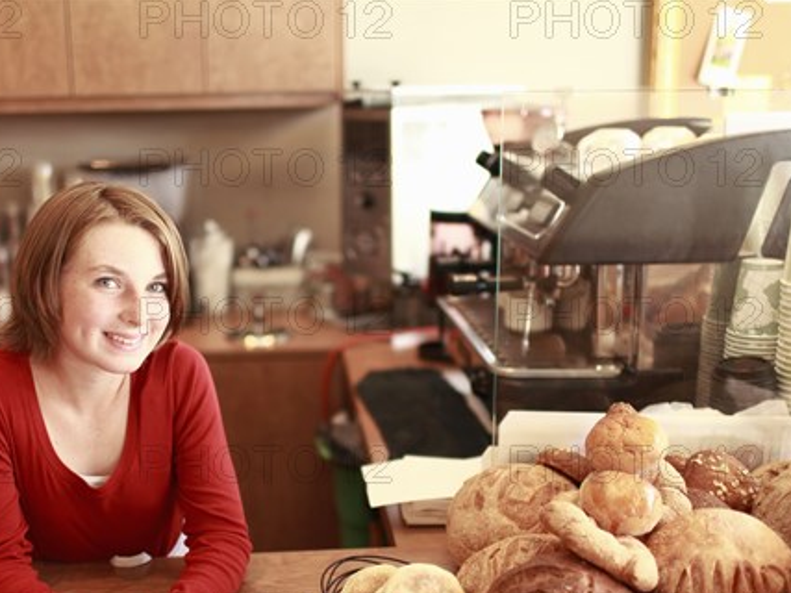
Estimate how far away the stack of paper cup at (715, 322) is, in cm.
153.4
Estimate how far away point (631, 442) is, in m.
1.165
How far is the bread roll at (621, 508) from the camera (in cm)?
101.4
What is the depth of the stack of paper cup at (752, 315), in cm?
150.8
